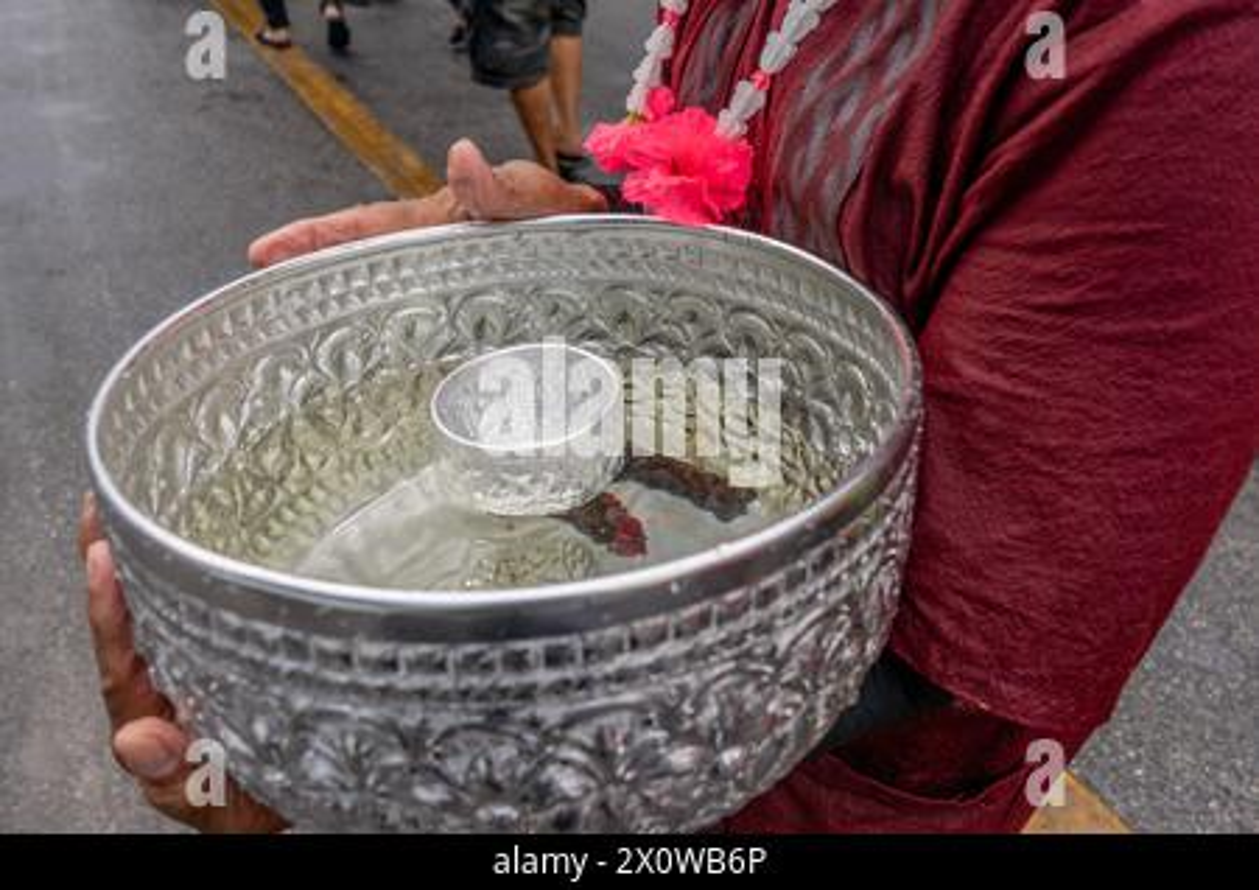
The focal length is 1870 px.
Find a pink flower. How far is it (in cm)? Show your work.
Location: (675, 163)
Edges: (594, 130), (745, 191)
Size in the image = √((745 - 594)² + (191 - 130)²) = 163 px
Physical size ≈ 7.1 cm
Depth = focal length · physical size / size in the image = 1870 · 7.1 / 163 = 81.5 cm
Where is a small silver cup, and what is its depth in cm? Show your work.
Location: (530, 429)
Edges: (443, 449), (622, 407)
Size in the image = √((622 - 443)² + (449 - 407)²) = 184 px
Physical size ≈ 7.6 cm
Depth = focal length · physical size / size in the image = 1870 · 7.6 / 184 = 77.2 cm
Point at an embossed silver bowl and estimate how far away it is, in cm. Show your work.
Location: (502, 659)
Edges: (116, 541), (905, 530)
Size in the image = √((905 - 116)² + (541 - 530)²) = 789 px
Physical size ≈ 26.2 cm
Depth = focal length · physical size / size in the image = 1870 · 26.2 / 789 = 62.1 cm
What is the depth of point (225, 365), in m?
0.749
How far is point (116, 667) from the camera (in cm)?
72.4
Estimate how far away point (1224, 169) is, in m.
0.659
